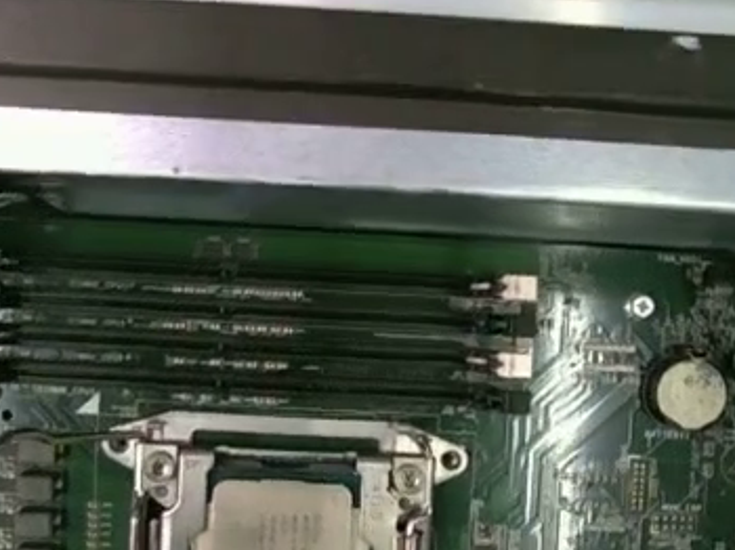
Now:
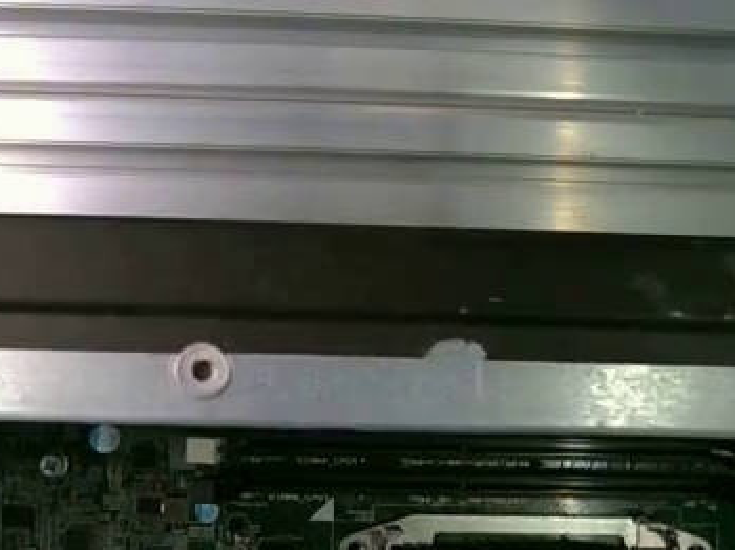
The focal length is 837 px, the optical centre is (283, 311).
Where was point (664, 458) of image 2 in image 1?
[418, 364]
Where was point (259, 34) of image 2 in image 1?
out of view
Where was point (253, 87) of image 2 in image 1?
hidden
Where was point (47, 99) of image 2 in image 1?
out of view
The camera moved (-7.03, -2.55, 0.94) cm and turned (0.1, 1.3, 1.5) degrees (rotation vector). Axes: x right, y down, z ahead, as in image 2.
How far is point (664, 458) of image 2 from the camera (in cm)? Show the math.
Match in image 1: (418, 364)
Lens distortion: small
Corrected for the turn = (418, 364) rotated by (-0.1, -1.3, -1.5) degrees = (400, 362)
Parallax in x = 400 - 664 = -264 px
Pixels from centre = 400 - 283 = 117 px
Depth = (focal length * move right - pixels from centre * move ahead) / parallax = (837 * (-7.03) - 117 * 0.94) / (-264) = (-5884.11 - 109.98) / (-264) = -5994.09 / (-264) = 22.7 cm
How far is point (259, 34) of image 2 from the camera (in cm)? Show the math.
Match in image 1: out of view, so can't triangulate
Depth by eye: about 25.1 cm
